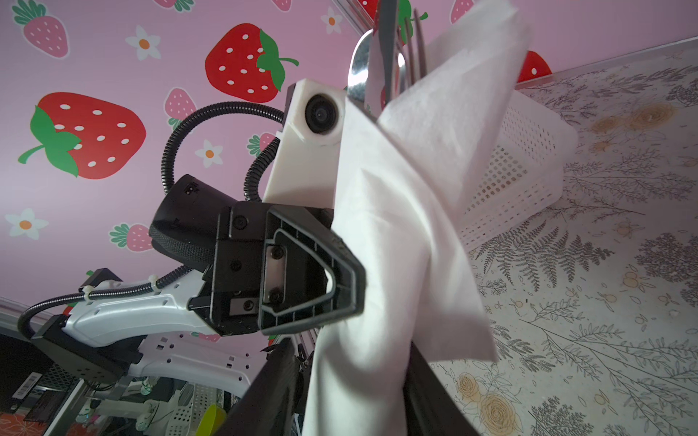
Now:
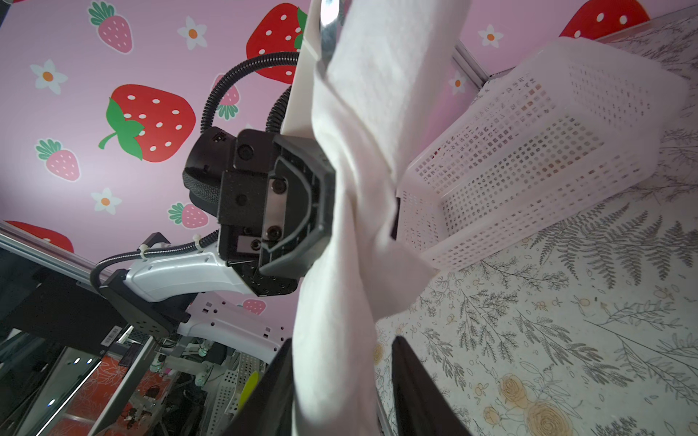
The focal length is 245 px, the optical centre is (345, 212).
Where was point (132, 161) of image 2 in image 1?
[64, 177]
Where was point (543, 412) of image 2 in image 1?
[492, 403]
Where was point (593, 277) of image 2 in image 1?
[524, 282]
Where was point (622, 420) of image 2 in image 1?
[549, 399]
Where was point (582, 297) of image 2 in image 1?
[517, 300]
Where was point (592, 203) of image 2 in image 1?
[520, 220]
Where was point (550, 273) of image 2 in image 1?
[492, 281]
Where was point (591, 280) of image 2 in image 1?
[522, 285]
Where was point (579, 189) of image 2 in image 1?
[511, 210]
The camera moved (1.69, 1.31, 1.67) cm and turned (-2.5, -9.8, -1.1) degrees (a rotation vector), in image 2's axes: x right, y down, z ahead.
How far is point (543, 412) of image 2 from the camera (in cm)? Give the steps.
Match in image 1: (492, 403)
Lens distortion: small, but non-square pixels can throw off triangulation
Depth ≈ 25.4 cm
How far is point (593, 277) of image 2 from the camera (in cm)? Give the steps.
Match in image 1: (524, 282)
Lens distortion: small
With the camera's turn undone = (524, 282) rotated by (2.5, 9.8, 1.1) degrees = (594, 285)
Shift in y = 285 - 277 = 8 px, too small to triangulate
Depth ≈ 27.7 cm
